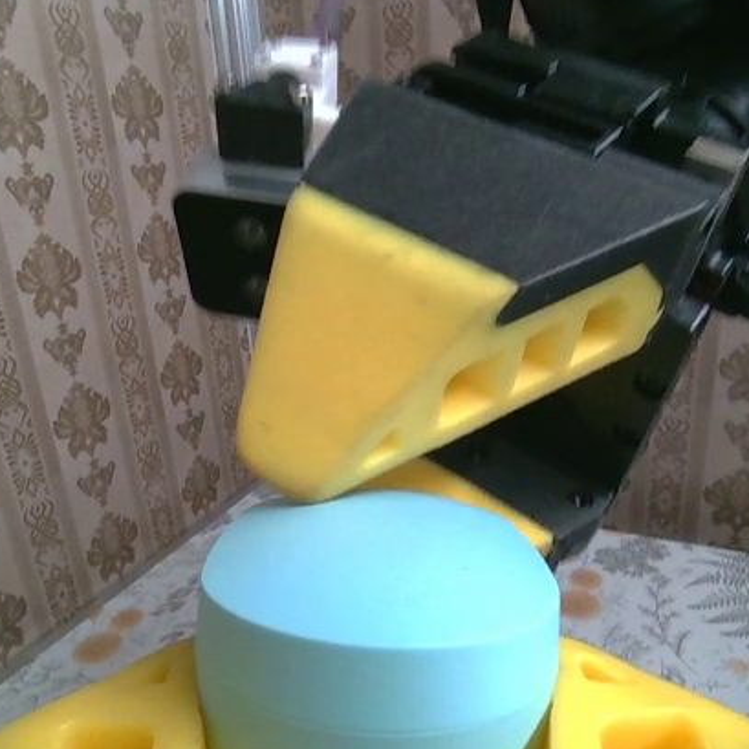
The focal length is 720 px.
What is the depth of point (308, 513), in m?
0.087
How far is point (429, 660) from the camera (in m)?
0.062
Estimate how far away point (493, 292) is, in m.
0.082
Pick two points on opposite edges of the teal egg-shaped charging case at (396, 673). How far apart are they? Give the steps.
Actual size ≈ 3.5 cm
Edges: (198, 673), (555, 673)
Size in pixels = 555 - 198 = 357 px
